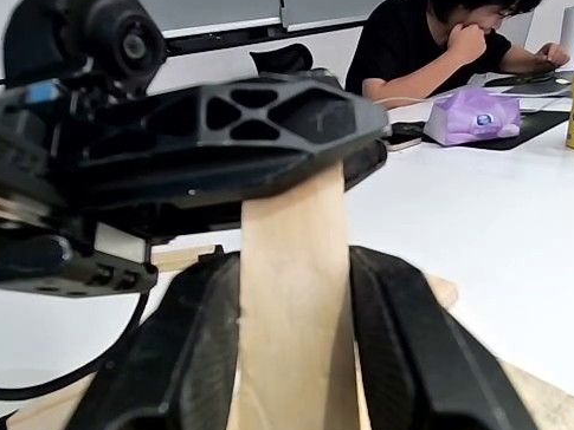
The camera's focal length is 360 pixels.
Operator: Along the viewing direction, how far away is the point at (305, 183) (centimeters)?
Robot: approx. 9.3 centimetres
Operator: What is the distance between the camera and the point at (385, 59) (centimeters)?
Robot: approx. 106.1 centimetres
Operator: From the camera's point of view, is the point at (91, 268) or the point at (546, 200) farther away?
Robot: the point at (546, 200)
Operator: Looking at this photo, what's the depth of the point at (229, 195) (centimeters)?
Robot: approx. 8.9 centimetres
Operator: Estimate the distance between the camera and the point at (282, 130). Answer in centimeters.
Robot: approx. 8.6 centimetres
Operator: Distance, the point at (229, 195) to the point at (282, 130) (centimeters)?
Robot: approx. 2.0 centimetres
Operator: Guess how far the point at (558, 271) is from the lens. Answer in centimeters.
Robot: approx. 28.7 centimetres
